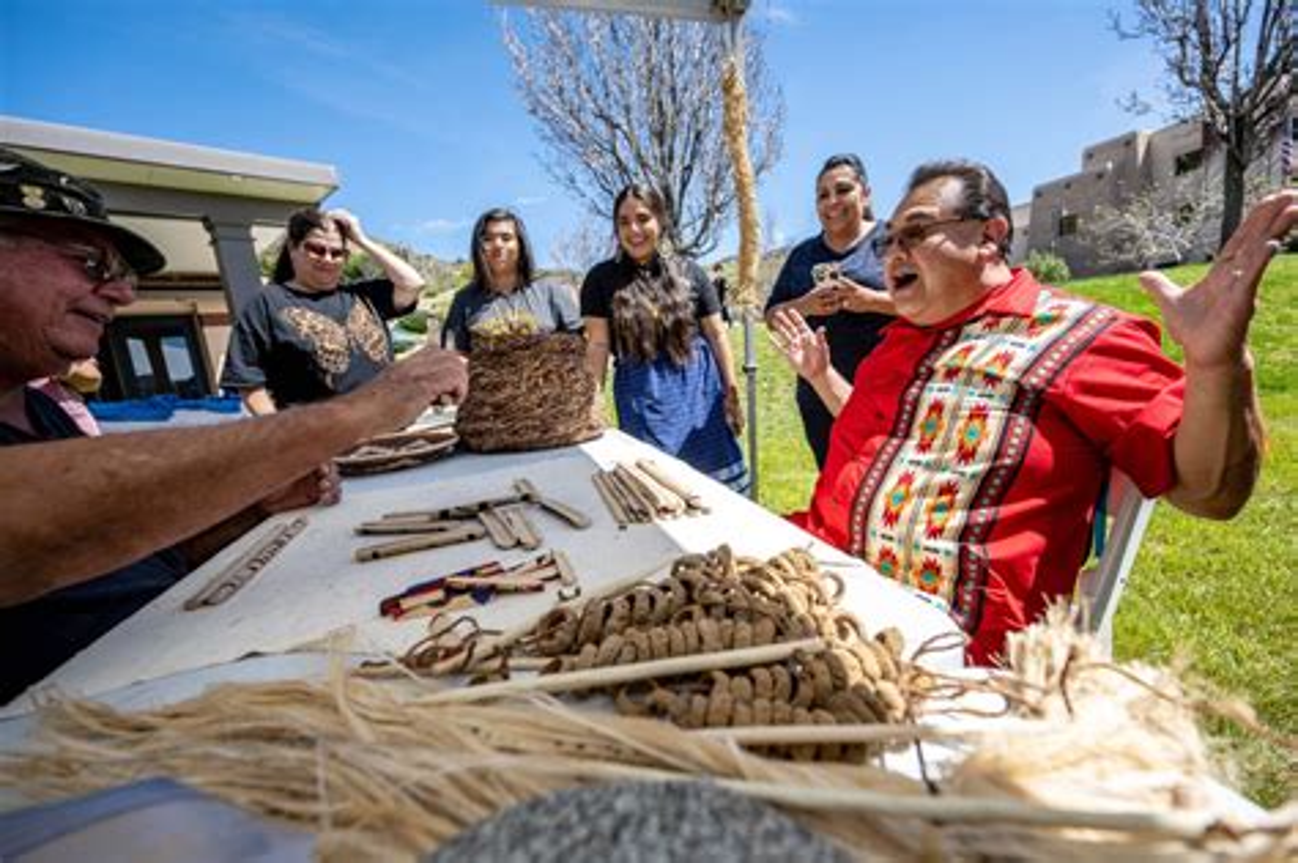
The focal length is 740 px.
the wooden tool at pixel (420, 543) overall length (mm):
179
object width the wooden stick at pixel (628, 672) (mm):
13
the eyeglasses at pixel (910, 234) length estimate (mm):
168
the red sleeve at pixel (1129, 401) vs the woven basket at pixel (529, 395) farther:
woven basket
the woven basket at pixel (529, 395) est. width (mm):
275
far object the wooden tool at pixel (420, 543) vs the wooden stick at pixel (628, 672):
wooden tool
the eyeglasses at pixel (910, 234) depth (from camera) (mm):
1179
